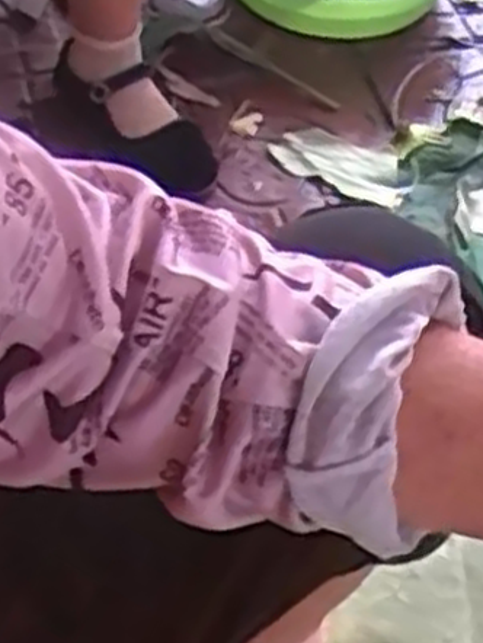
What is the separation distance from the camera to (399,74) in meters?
1.242

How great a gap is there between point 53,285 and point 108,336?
0.024 m

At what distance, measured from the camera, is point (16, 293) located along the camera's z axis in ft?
1.089

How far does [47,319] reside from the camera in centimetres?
34.6

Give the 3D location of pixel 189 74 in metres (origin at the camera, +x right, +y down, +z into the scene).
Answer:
(-0.059, -0.282, 1.227)

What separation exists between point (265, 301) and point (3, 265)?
0.092 m

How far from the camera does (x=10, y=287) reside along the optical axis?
33.0 centimetres

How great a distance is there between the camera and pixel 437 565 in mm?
696

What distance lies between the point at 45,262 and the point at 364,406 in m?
0.111

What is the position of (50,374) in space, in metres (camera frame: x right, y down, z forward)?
(-0.061, 0.017, 0.351)

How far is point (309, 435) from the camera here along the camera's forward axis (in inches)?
14.05

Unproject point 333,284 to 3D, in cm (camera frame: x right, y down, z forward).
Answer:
(3.3, -1.3, 38.6)

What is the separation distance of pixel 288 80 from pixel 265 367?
91.3cm

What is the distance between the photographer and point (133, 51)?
111.6 cm

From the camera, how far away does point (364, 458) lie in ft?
1.145

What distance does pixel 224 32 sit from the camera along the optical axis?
1256 millimetres
